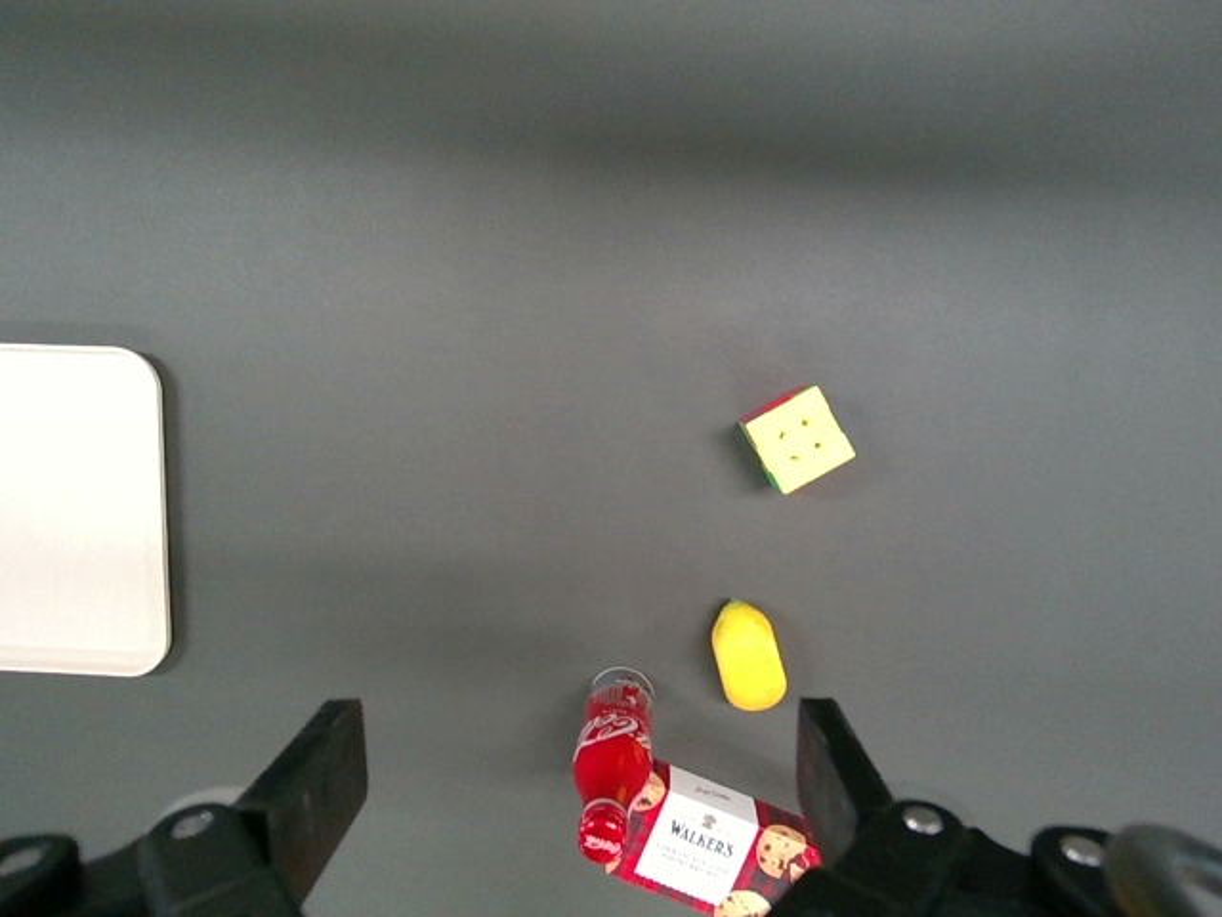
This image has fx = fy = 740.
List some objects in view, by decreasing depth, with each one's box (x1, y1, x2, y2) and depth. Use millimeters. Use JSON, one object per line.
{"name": "white tray", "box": [0, 344, 170, 676], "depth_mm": 592}
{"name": "red cookie box", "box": [607, 760, 821, 917], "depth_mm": 559}
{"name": "yellow cube", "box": [739, 386, 855, 495], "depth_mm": 508}
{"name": "red soda bottle", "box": [573, 667, 653, 864], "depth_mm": 462}

